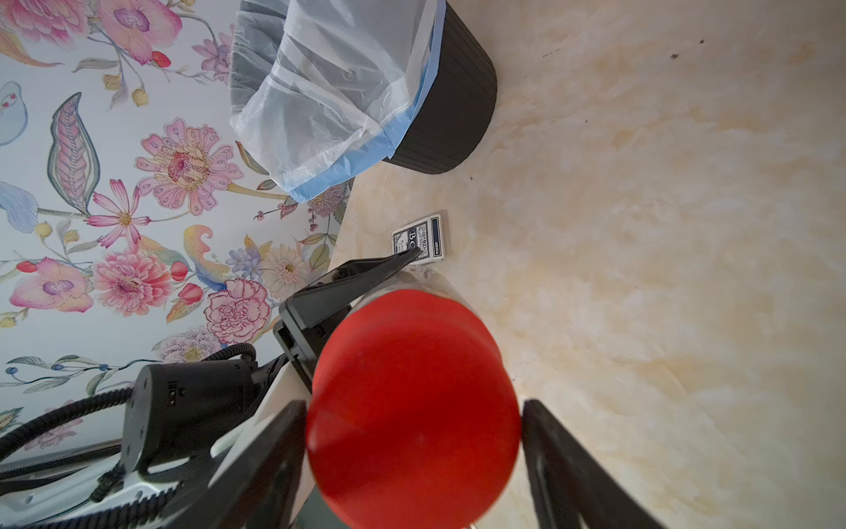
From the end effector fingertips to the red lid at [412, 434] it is 11 millimetres.
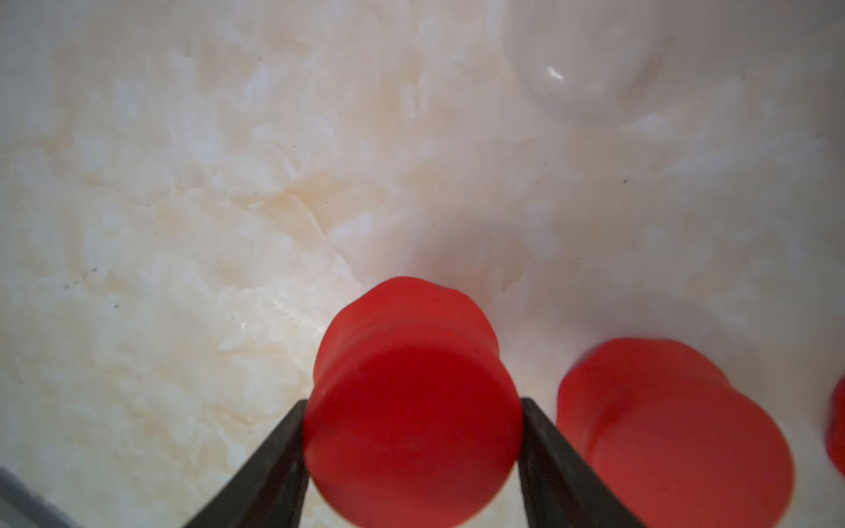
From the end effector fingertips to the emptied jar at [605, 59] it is 148 millimetres.
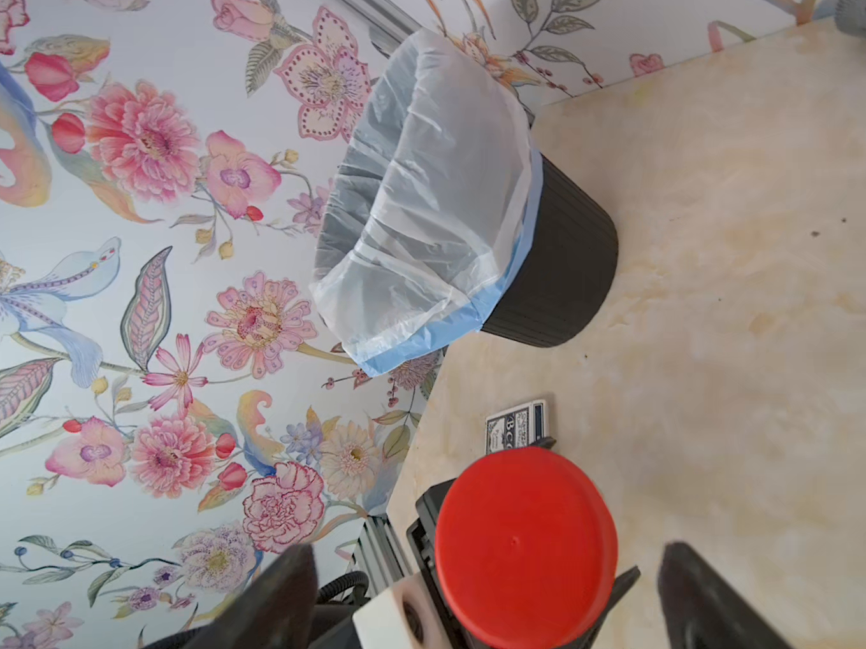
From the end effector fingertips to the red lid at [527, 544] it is 67 millimetres.
